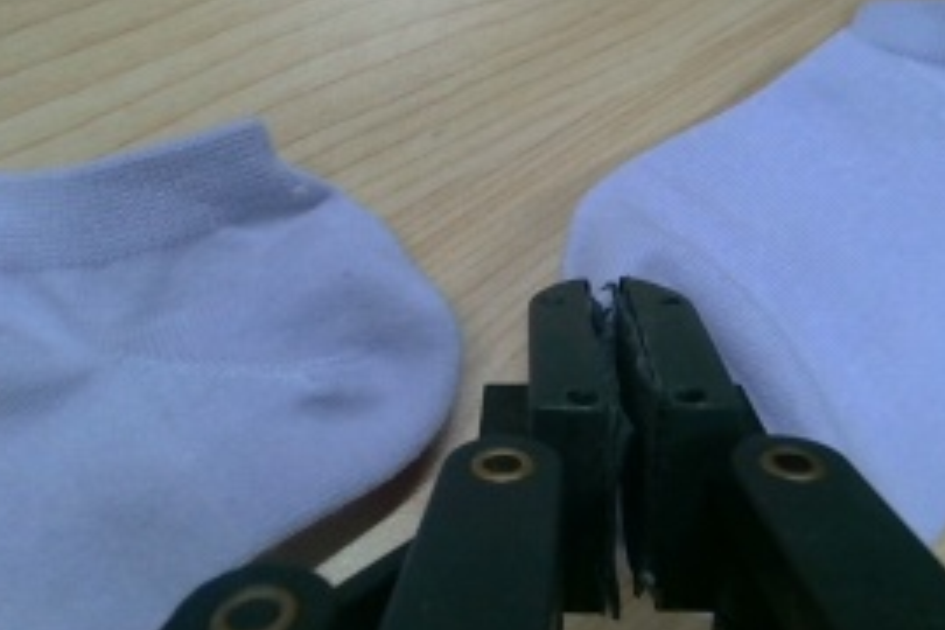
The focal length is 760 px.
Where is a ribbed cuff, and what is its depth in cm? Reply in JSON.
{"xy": [110, 208], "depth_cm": 12.6}
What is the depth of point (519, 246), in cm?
14.5
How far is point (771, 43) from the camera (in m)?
0.183
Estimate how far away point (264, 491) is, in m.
0.101
